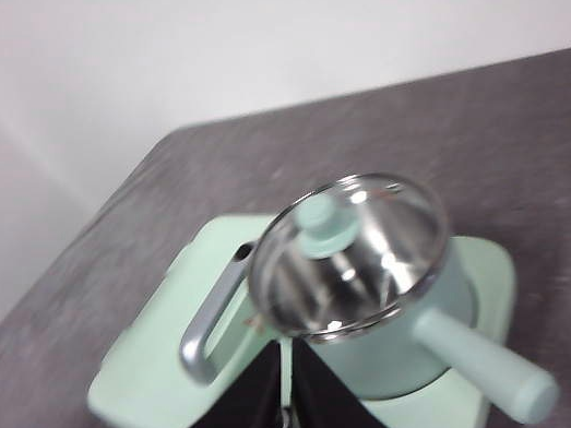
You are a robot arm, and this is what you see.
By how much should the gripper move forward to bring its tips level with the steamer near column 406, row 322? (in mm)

Roughly 171 mm.

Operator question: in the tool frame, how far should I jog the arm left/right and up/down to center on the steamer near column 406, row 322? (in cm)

7.8 cm to the right, then 9.2 cm down.

